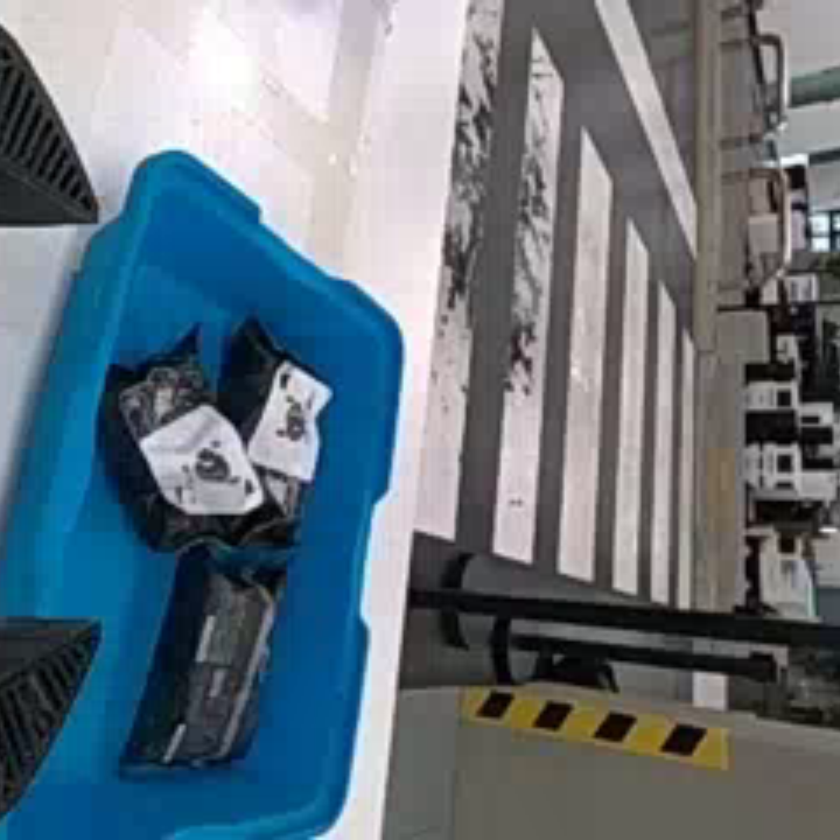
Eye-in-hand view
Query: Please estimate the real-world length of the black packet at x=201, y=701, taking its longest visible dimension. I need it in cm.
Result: About 10.8 cm, I think.
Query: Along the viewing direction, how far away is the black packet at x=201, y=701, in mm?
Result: I'd estimate 411 mm.
